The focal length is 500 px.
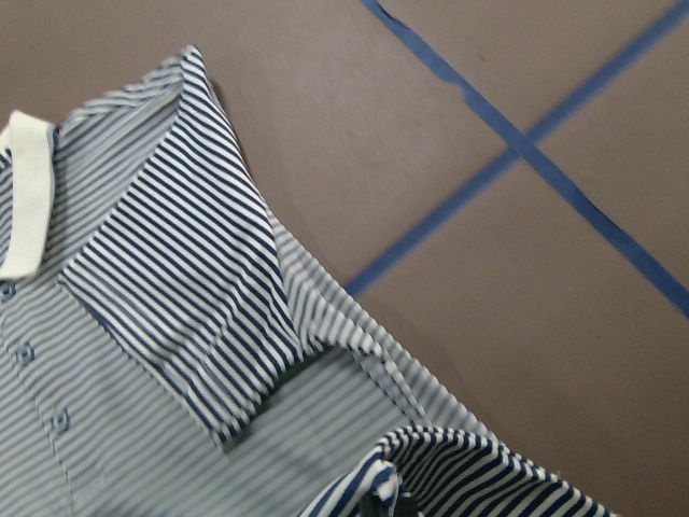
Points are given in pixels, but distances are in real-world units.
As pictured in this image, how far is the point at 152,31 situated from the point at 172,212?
158 millimetres

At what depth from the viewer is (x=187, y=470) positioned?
28.0cm

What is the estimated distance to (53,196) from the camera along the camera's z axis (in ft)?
1.152

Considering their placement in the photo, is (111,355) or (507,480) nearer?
(507,480)

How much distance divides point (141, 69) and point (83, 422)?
0.248 meters

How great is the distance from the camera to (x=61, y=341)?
0.322 m

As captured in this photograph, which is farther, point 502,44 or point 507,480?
point 502,44

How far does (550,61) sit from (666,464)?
22.1 cm

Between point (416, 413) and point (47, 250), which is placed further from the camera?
point (47, 250)

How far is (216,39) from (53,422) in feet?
0.912

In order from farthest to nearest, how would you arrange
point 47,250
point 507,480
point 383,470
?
point 47,250 → point 507,480 → point 383,470

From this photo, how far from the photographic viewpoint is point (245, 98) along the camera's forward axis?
337 millimetres

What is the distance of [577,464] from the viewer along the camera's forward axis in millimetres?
240

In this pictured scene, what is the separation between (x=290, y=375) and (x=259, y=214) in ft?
0.311

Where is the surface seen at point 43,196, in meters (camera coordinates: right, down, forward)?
(-0.213, -0.043, 0.350)

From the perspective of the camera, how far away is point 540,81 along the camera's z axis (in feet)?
0.948

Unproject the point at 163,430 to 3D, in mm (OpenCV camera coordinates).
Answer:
(-106, 101, 289)

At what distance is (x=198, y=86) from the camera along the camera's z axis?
1.079ft

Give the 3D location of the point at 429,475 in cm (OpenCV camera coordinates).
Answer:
(3.5, 9.2, 20.9)

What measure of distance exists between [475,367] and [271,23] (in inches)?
10.43

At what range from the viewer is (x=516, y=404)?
0.252 meters

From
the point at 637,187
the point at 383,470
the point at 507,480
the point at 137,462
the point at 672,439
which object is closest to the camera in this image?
the point at 383,470

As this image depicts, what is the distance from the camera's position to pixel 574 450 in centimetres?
24.1
